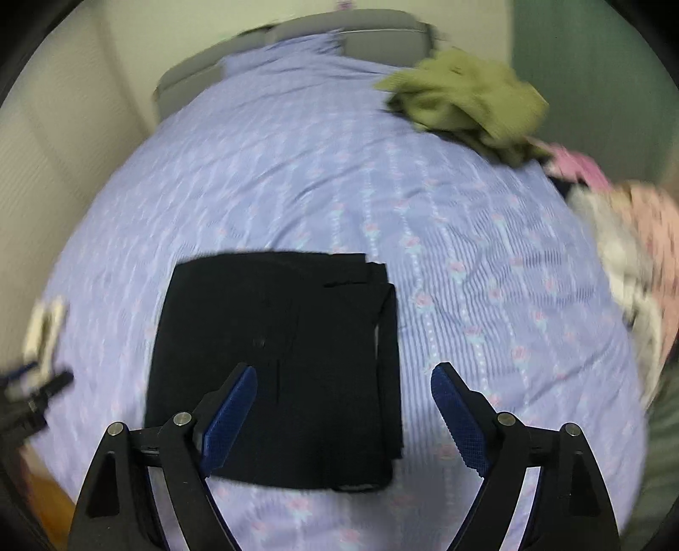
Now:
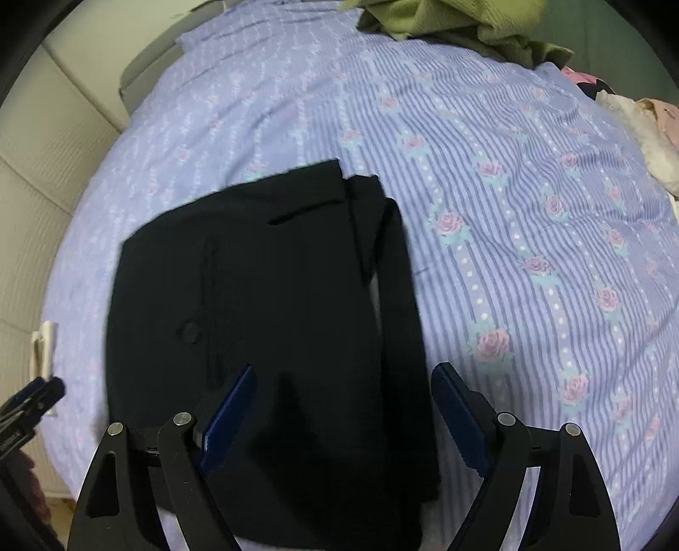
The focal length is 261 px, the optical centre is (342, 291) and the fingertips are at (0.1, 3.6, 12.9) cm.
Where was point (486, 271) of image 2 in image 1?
[440, 331]
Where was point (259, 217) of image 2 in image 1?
[316, 280]
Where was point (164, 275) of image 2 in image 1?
[230, 302]
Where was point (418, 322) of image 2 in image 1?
[397, 356]
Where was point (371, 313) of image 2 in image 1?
[373, 346]
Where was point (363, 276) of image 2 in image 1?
[371, 326]
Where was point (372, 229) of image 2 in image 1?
[380, 301]
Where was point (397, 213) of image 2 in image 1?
[394, 292]
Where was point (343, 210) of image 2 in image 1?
[365, 286]
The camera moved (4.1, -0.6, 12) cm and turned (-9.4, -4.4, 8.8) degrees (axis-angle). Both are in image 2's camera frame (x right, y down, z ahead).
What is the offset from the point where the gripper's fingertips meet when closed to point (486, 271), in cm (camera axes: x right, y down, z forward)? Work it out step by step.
Match in image 1: (440, 331)
Lens distortion: too large to triangulate
Estimated depth ≈ 14.4 cm
Right of the camera ≈ 9.0 cm
Down from the camera ≈ -1.2 cm
From the fingertips = (right, down, depth) − fingertips = (9.0, -1.2, 14.4) − (0.1, 3.6, 12.9) = (8.9, -4.8, 1.5) cm
Between the fingers? no
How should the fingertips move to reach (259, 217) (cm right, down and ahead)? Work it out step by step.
Match in image 1: (316, 280)
Lens distortion: small
Corrected for the turn = (316, 280) rotated by (9.4, 4.4, -8.8) degrees = (331, 239)
Shift in x = 331 − 259 = 72 px
Pixels from centre = 331 − 342 = -11 px
Depth = (focal length × move right − pixels from centre × move ahead) ÷ shift = (261 × 4.1 − (-11) × 12) ÷ 72 = (1070.1 − (-132)) ÷ 72 = 1202.1 ÷ 72 = 16.7 cm
Right of the camera ≈ -5.6 cm
Down from the camera ≈ -5.1 cm
From the fingertips = (right, down, depth) − fingertips = (-5.6, -5.1, 16.7) − (0.1, 3.6, 12.9) = (-5.7, -8.7, 3.8) cm
Between the fingers? no
